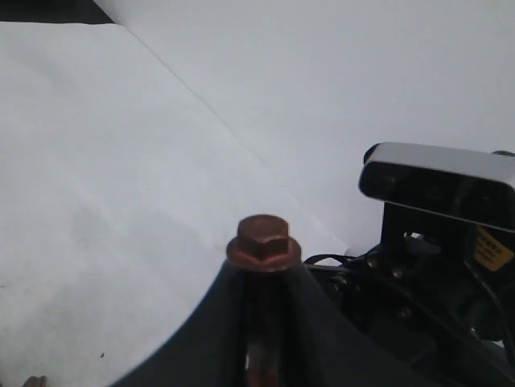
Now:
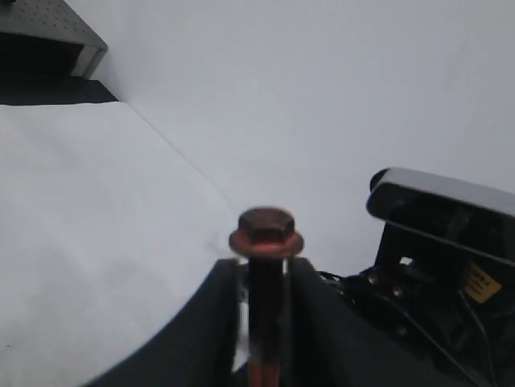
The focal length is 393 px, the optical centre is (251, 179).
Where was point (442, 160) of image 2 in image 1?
[482, 91]
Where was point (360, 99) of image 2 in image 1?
[393, 19]
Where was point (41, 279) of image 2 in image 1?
[35, 214]
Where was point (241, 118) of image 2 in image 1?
[254, 44]
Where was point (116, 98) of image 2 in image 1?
[111, 20]
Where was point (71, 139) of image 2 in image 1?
[63, 62]
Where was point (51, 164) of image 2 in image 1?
[42, 89]
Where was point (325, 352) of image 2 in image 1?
on the gripper
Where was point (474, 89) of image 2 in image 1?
out of view
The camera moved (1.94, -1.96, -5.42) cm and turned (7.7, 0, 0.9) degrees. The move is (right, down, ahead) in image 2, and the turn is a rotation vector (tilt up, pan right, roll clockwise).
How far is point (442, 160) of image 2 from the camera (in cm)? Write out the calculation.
Match in image 1: (482, 91)
Lens distortion: small
Corrected for the turn = (482, 91) rotated by (-7.7, 0, -0.9) degrees = (476, 142)
Disparity in x = 476 - 442 = 34 px
Pixels from centre = 476 - 251 = 225 px
Depth = (focal length * move right - pixels from centre * move ahead) / disparity = (393 * 1.94 - 225 * (-5.42)) / 34 = (762.42 - (-1219.5)) / 34 = 1981.92 / 34 = 58.3 cm
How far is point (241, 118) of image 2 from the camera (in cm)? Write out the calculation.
Match in image 1: (254, 44)
Lens distortion: small
Corrected for the turn = (254, 44) rotated by (-7.7, 0, -0.9) degrees = (252, 101)
Disparity in y = 101 - 118 = -17 px
Pixels from centre = 101 - 179 = -78 px
Depth = (focal length * move down - pixels from centre * move ahead) / disparity = (393 * (-1.96) - (-78) * (-5.42)) / (-17) = (-770.28 - 422.76) / (-17) = -1193.04 / (-17) = 70.2 cm
